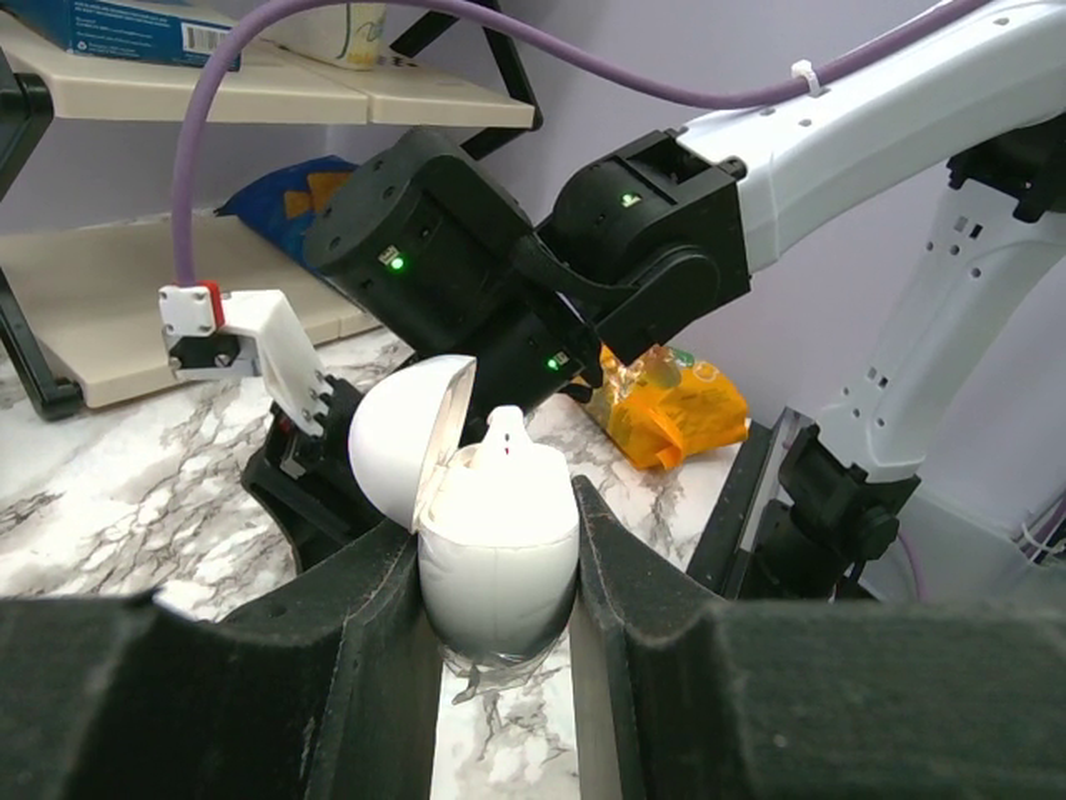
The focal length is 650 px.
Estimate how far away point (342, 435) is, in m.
0.29
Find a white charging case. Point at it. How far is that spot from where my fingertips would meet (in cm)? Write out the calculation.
Where the fingertips would meet: pixel (509, 490), depth: about 14.9 cm
White charging case: pixel (490, 507), depth: about 9.6 cm
Forward = object depth - fingertip depth = 9.6 - 14.9 = -5.3 cm
Right of the fingertips: about -0.1 cm
Down from the fingertips: about -0.4 cm
Distance = sqrt(forward^2 + right^2 + down^2) = sqrt((-5.3)^2 + (-0.1)^2 + (-0.4)^2) = 5.3 cm
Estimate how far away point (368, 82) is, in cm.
57.9
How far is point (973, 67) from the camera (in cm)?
26.0
